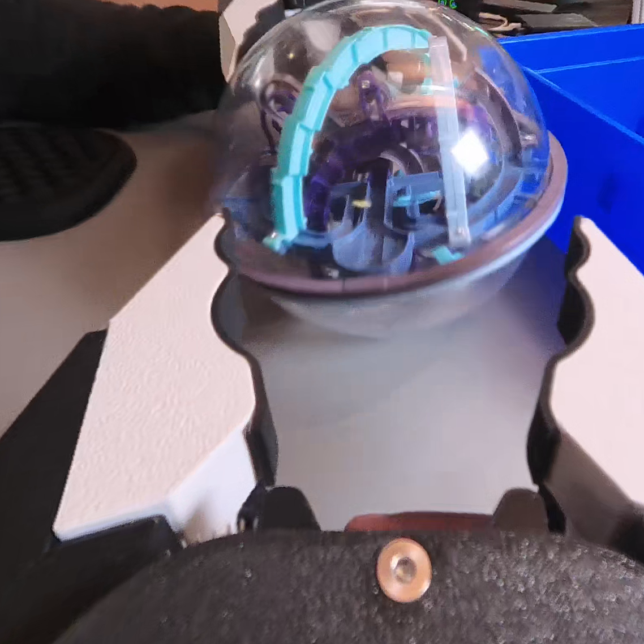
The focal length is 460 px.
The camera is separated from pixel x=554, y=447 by 7.0 cm.
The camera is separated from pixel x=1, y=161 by 37.0 cm.
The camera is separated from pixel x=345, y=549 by 5.6 cm.
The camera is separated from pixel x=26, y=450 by 7.9 cm.
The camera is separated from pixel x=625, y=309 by 8.3 cm.
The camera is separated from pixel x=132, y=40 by 38.5 cm.
